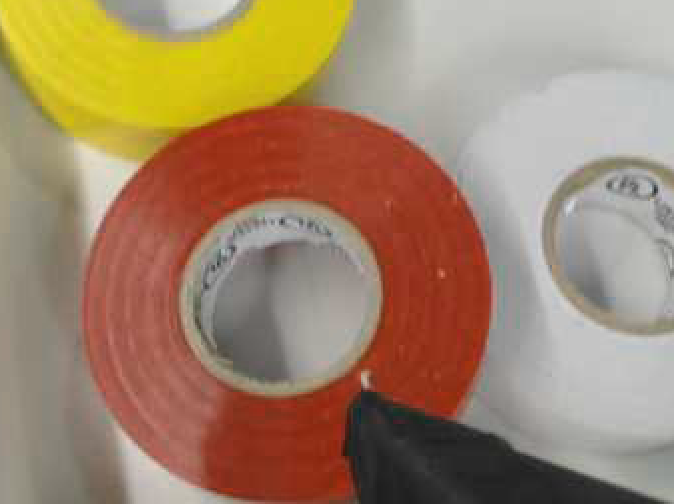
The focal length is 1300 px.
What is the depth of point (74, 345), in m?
0.256
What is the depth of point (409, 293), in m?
0.230
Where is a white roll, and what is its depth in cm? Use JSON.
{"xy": [647, 226], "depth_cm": 27.3}
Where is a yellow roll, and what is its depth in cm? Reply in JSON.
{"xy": [124, 86], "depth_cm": 25.2}
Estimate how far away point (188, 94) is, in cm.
25.2
